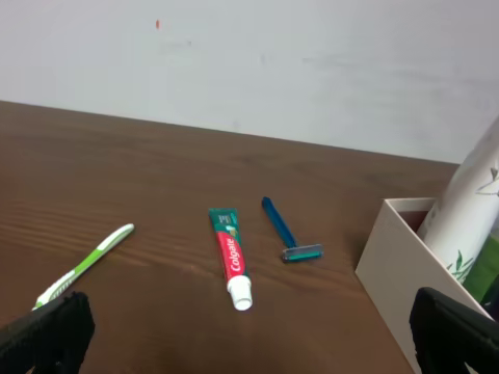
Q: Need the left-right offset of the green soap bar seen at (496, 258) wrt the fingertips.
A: 19.2 cm to the right.
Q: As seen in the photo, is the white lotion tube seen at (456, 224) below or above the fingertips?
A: Above.
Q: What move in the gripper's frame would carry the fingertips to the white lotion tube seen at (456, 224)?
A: 15.4 cm to the right, 5.8 cm down, 13.5 cm forward.
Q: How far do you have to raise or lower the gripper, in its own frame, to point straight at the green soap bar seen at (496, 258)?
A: 8.7 cm down.
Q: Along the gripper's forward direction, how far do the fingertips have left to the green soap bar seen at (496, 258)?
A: 13.4 cm.
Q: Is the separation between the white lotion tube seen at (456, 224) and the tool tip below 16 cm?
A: Nope.
